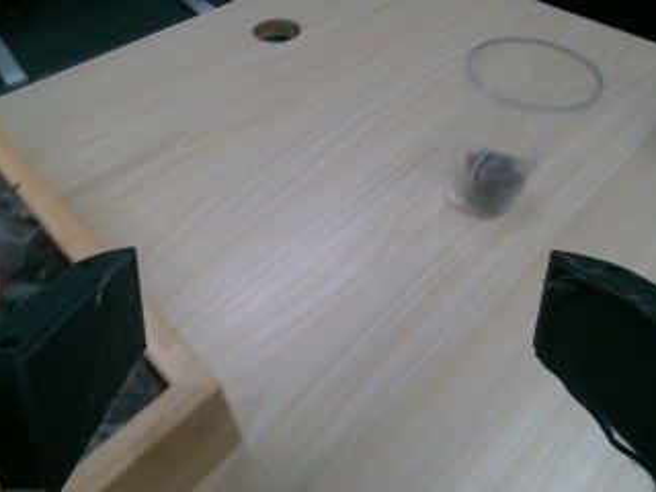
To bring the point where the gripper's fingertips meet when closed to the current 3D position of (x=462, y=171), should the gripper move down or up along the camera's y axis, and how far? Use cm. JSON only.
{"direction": "up", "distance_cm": 5.5}

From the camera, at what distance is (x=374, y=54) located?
1.415ft

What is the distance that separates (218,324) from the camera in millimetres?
251

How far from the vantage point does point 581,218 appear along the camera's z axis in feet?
1.02

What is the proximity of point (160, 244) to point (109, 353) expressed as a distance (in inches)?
8.61

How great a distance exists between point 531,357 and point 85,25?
2166mm

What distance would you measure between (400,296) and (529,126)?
114mm

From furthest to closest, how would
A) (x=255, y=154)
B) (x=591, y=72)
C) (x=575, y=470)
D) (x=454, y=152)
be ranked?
(x=255, y=154), (x=454, y=152), (x=591, y=72), (x=575, y=470)

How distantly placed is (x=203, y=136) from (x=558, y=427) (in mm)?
304

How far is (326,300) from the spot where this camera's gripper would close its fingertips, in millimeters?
152

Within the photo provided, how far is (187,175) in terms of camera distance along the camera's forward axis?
323 millimetres

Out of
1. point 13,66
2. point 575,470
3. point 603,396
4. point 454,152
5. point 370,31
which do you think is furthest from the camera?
point 13,66

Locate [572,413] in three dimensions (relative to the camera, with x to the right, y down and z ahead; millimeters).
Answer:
(122, 84, 230)

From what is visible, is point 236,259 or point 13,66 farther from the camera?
point 13,66

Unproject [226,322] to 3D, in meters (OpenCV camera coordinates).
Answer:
(-0.059, 0.044, 0.252)

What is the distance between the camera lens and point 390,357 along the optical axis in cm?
24.4

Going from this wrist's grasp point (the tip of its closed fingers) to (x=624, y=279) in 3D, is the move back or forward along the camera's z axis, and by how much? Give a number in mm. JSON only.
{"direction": "back", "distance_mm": 34}

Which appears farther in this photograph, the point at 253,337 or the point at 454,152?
the point at 454,152

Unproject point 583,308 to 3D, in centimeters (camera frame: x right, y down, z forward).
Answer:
(4.5, 1.1, 8.2)

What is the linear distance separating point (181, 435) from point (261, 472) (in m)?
0.07

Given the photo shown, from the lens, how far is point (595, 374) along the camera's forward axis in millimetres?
81

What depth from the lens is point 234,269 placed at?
275 mm

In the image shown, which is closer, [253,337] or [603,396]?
[603,396]

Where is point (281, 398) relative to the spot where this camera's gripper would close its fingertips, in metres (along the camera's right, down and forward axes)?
(-0.026, 0.071, 0.113)

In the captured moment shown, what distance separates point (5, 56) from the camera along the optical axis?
157.6 centimetres

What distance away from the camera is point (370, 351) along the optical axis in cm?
24.5

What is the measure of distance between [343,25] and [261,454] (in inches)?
16.52
